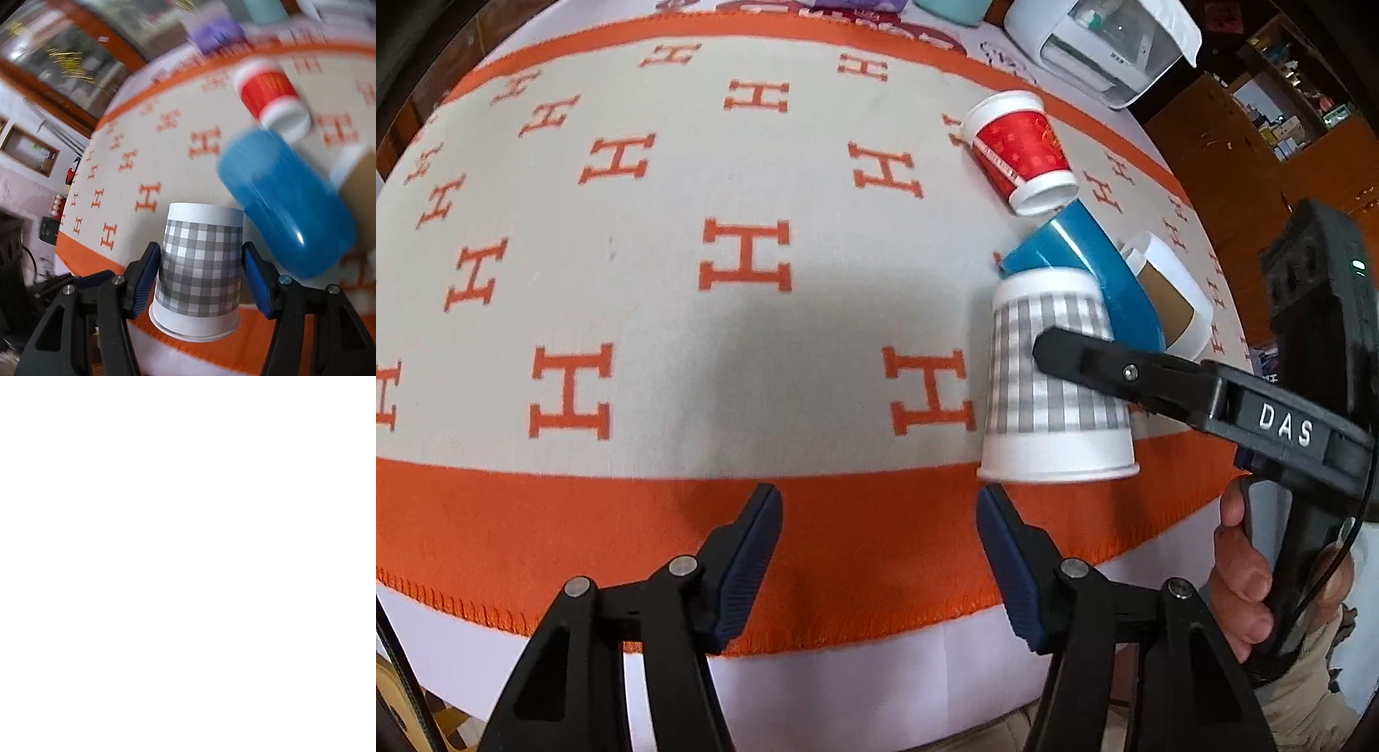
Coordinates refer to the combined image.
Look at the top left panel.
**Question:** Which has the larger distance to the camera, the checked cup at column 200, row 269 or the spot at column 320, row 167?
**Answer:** the spot at column 320, row 167

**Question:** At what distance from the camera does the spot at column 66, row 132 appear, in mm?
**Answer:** 1168mm

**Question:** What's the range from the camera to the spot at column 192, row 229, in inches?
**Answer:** 4.1in

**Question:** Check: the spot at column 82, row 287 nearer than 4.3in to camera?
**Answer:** nope

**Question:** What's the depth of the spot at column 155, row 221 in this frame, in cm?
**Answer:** 22.6cm

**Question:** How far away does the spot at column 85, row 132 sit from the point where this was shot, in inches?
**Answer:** 46.1in

